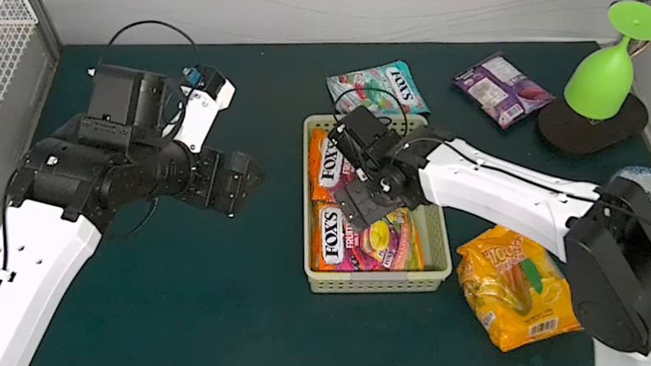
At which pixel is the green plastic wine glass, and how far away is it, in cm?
(599, 85), 87.3 cm
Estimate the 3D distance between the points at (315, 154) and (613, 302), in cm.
56.9
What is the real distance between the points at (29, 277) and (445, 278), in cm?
59.0
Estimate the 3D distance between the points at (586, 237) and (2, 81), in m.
0.676
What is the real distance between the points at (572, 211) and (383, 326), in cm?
44.6
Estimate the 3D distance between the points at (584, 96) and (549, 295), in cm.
29.6
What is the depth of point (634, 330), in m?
0.498
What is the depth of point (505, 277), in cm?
88.3
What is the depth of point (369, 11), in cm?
120.2
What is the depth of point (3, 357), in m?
0.412
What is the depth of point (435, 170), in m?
0.635
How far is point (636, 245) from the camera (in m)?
0.550
